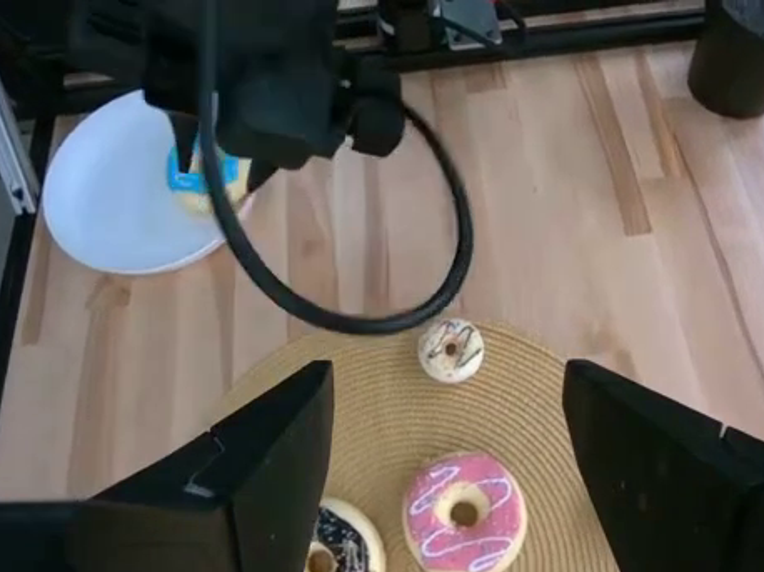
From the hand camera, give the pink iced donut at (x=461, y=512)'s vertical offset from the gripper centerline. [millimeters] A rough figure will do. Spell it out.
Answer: Down two hundred four millimetres.
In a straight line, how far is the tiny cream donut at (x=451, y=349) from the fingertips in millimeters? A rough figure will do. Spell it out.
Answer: Three hundred one millimetres.
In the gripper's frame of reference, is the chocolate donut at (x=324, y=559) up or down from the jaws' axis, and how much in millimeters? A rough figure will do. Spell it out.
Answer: Down two hundred twenty-seven millimetres.
